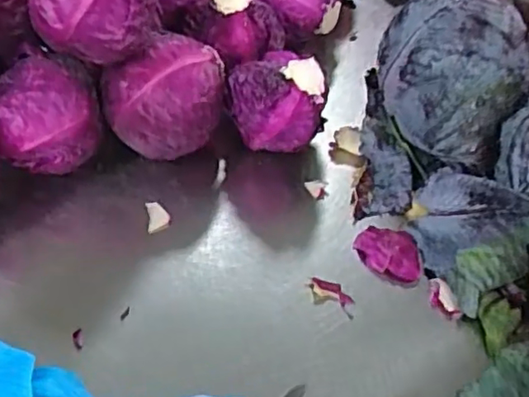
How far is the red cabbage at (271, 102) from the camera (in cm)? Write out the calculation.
Opposite edges: (279, 51), (278, 153)
Physical span ≈ 9.8 cm
Span in pixels = √((279 - 278)² + (153 - 51)²) = 102 px
Focal length ≈ 610 px
Depth = focal length × physical span / span in pixels = 610 × 9.8 / 102 = 58.6 cm
